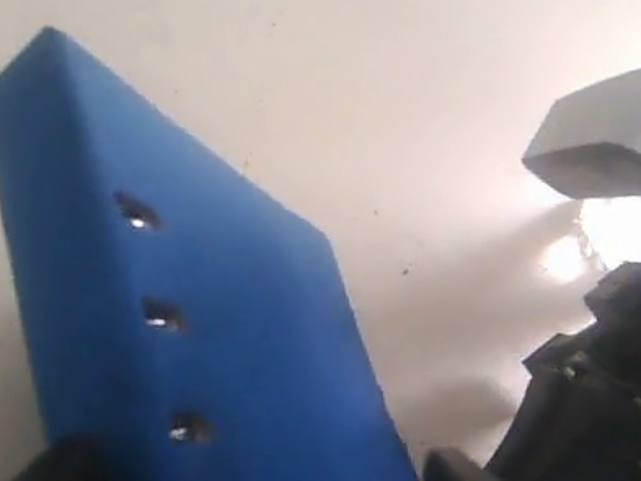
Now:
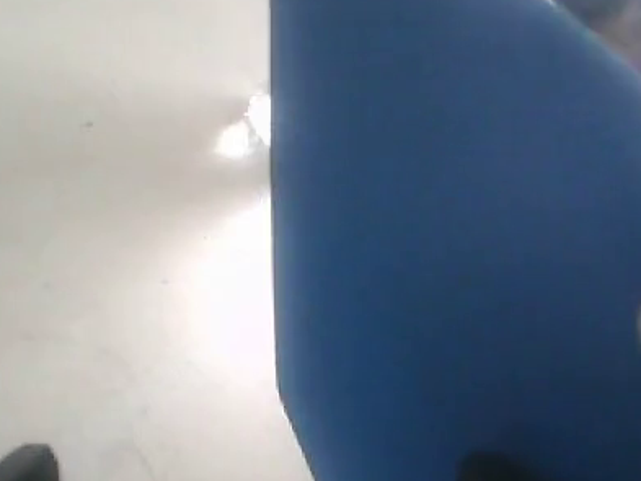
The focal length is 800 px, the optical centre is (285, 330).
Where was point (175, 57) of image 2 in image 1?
[499, 112]
